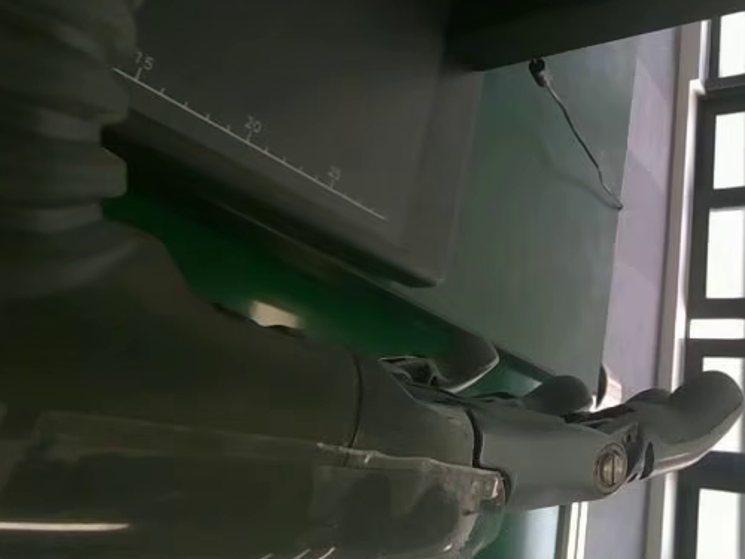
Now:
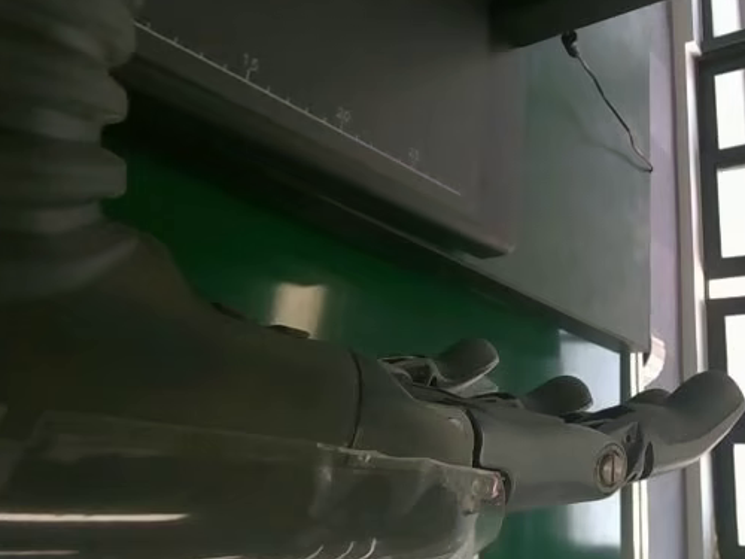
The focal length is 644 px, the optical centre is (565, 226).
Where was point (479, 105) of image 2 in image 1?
[422, 128]
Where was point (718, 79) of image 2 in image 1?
[720, 119]
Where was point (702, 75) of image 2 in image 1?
[704, 114]
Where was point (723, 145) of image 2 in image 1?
[718, 185]
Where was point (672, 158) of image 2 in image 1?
[666, 194]
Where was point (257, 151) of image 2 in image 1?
[151, 157]
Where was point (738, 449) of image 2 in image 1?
[704, 495]
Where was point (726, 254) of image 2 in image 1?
[711, 294]
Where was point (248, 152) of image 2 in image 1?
[143, 157]
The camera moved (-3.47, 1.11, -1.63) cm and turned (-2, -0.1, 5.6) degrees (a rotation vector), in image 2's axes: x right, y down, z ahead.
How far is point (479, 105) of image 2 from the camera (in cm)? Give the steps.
Same point in image 1: (422, 128)
Lens distortion: small
Without the rotation = (422, 128) rotated by (2, 0.1, -5.6) degrees = (412, 119)
Shift in x = 412 - 479 = -67 px
Pixels from centre = 412 - 565 = -153 px
Depth = (focal length * move right - pixels from centre * move ahead) / shift = (644 * (-3.47) - (-153) * (-1.63)) / (-67) = (-2234.68 - 249.39) / (-67) = -2484.07 / (-67) = 37.1 cm
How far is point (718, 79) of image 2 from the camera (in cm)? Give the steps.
Same point in image 1: (720, 119)
Lens distortion: small
Without the rotation = (720, 119) rotated by (2, 0.1, -5.6) degrees = (710, 81)
Shift in x = 710 - 718 = -8 px, too small to triangulate
Estimated depth ≈ 267.2 cm
